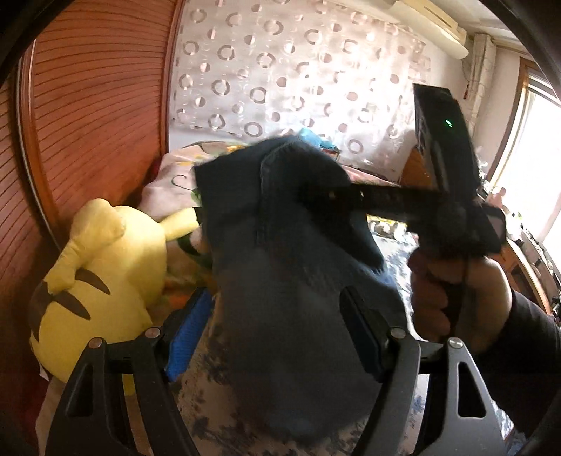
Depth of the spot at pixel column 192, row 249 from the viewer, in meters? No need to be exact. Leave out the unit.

0.47

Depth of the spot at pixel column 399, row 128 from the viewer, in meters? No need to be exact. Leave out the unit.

1.61

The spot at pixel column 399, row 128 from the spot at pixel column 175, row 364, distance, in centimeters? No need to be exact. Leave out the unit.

222

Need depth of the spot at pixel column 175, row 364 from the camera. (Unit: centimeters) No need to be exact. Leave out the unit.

6

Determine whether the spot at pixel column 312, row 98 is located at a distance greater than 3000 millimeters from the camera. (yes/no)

No.

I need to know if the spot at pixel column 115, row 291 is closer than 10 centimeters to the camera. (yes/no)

No.

